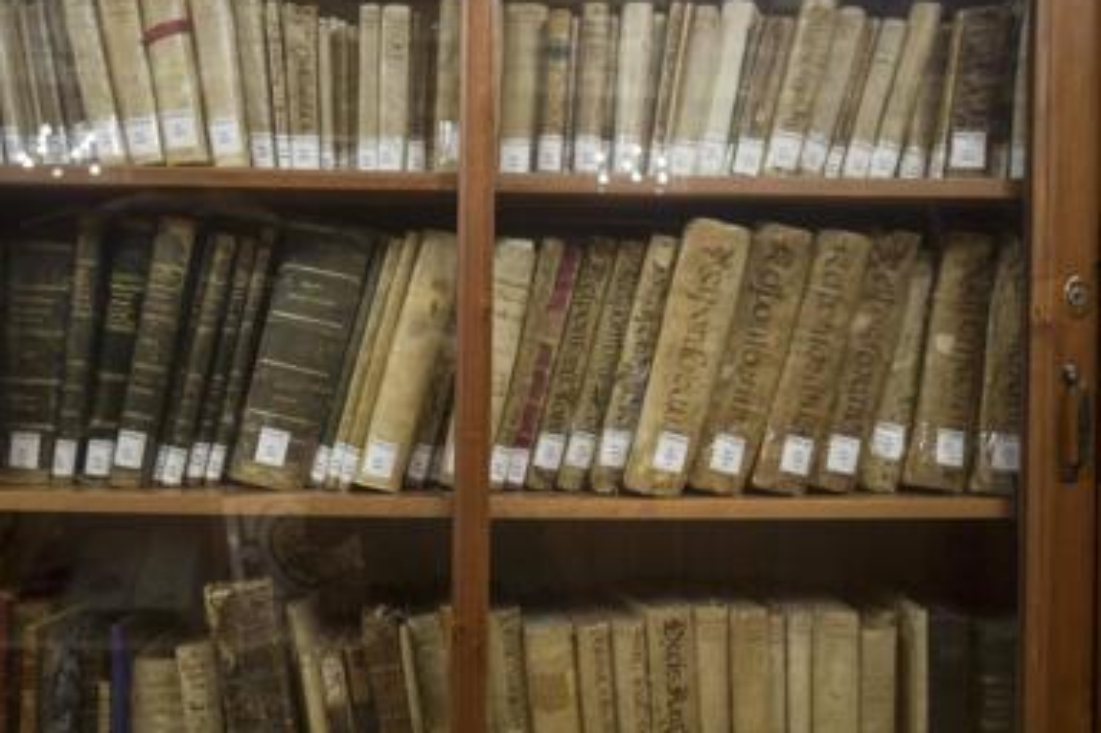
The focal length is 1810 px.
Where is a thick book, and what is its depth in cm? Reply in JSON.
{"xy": [263, 722], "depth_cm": 194.1}
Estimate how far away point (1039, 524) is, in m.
1.861
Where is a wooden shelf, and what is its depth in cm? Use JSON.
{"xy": [438, 504], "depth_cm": 191.6}
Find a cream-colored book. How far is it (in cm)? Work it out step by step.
Position in the image: (688, 355)
Edge pixels: (651, 492), (722, 222)
Span in the image = √((722 - 651)² + (492 - 222)²) = 279 px
Real span ≈ 30.4 cm
Distance from the camera = focal length × real span / span in the image = 1810 × 30.4 / 279 = 197.2 cm
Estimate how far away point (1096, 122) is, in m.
1.844
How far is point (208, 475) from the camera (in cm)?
196.7
